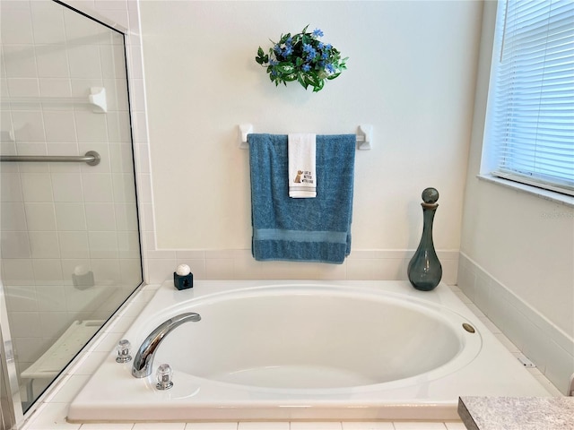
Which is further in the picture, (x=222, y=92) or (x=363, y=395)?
(x=222, y=92)

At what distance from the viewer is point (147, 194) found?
2021mm

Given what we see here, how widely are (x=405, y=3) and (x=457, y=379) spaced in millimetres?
1495

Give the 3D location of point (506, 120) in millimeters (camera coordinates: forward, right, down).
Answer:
(1724, 868, -375)

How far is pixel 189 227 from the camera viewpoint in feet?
6.76

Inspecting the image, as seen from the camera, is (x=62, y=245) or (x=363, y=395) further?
(x=62, y=245)

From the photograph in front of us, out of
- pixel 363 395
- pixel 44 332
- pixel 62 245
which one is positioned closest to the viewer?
pixel 363 395

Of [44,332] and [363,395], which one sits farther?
[44,332]

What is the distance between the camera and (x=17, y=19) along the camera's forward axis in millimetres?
1479

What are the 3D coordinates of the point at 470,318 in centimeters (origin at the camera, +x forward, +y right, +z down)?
(170, 72, 41)

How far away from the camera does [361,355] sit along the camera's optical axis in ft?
6.29

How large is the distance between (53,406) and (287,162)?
4.05 ft

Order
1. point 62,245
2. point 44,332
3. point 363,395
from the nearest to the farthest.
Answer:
point 363,395, point 44,332, point 62,245

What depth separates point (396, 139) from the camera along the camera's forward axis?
6.48 ft

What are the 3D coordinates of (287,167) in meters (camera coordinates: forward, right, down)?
(1.93, 0.00, -0.21)

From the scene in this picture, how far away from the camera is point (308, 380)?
1.89 m

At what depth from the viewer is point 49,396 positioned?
127cm

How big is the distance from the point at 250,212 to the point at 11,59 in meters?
1.08

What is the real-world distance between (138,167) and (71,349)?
2.76ft

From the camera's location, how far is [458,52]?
74.3 inches

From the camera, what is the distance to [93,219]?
6.02 feet

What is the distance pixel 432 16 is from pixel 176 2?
1092 mm

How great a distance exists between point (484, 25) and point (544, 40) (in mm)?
434
